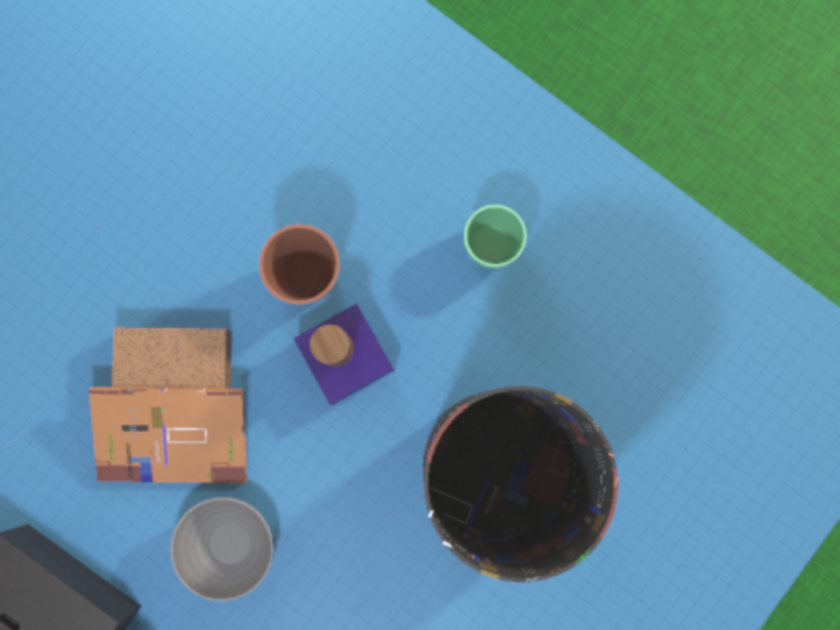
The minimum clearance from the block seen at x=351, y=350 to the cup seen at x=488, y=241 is 10 cm.
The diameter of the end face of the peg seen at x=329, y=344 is 3 cm.
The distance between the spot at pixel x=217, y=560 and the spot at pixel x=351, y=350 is 22 cm.
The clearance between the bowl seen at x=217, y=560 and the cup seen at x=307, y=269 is 17 cm.
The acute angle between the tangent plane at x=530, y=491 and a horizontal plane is 0°.
